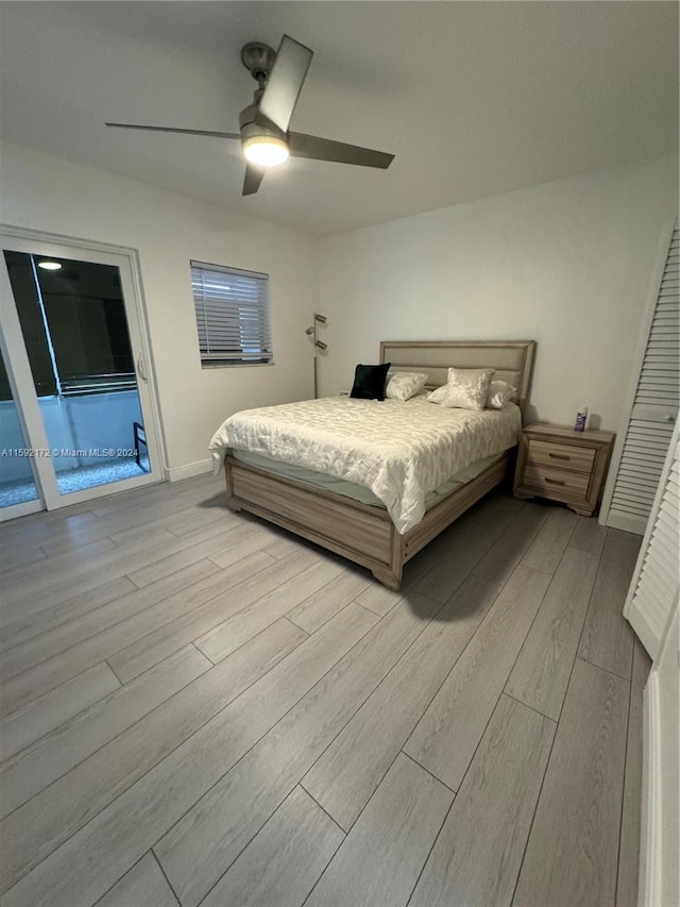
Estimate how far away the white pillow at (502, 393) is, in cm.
300.0
